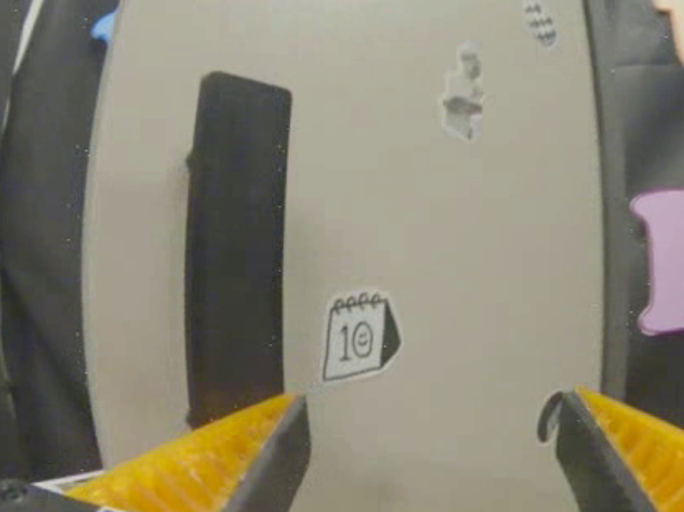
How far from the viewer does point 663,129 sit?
0.88 m

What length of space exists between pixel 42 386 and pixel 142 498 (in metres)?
1.10

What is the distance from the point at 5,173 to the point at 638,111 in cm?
132.3

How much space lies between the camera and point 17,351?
99.9 cm

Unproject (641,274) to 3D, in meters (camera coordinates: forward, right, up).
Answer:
(0.894, 0.552, -0.050)

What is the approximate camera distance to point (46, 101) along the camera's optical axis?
1.02 metres

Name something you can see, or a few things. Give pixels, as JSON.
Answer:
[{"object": "pale shoe cabinet door", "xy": [404, 135]}]

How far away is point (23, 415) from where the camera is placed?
1.00m

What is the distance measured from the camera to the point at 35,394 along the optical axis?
994mm

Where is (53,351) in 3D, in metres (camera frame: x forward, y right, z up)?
(0.983, -0.595, -0.234)

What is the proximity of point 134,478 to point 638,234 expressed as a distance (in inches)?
39.05

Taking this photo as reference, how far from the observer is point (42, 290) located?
0.99 meters

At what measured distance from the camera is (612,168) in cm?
39.7

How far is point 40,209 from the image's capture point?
1.00 m

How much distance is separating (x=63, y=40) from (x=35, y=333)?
2.429 feet
